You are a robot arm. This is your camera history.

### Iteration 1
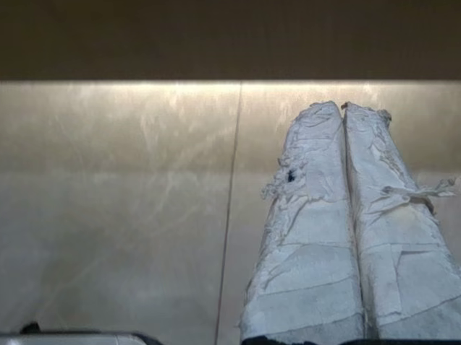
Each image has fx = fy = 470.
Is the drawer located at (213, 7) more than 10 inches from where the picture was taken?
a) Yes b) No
a
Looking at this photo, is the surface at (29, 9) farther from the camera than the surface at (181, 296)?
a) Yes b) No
b

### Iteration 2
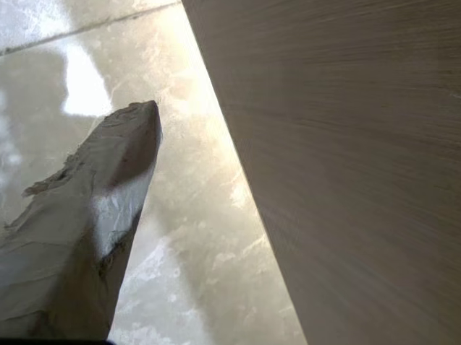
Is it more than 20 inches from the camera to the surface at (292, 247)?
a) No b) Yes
a
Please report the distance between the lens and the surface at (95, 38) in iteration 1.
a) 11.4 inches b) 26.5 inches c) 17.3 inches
b
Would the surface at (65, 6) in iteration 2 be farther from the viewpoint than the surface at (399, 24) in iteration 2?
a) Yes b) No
a
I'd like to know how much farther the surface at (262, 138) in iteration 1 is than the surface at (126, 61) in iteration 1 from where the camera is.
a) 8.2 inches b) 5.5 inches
a
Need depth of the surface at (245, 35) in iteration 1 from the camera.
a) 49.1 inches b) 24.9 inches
b
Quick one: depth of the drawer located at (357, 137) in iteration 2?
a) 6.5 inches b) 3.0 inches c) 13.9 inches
a
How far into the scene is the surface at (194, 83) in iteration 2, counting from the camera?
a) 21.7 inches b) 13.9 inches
a
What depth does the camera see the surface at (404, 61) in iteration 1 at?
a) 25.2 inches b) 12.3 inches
a
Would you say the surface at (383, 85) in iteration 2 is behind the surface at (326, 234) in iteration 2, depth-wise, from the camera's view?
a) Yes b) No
b
